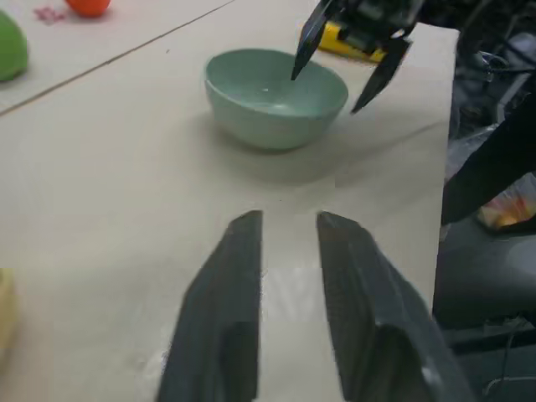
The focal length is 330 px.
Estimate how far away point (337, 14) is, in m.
0.26
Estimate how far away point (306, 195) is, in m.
0.27
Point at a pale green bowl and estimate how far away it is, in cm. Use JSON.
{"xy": [244, 109], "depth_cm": 25.8}
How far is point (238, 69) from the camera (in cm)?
32.3
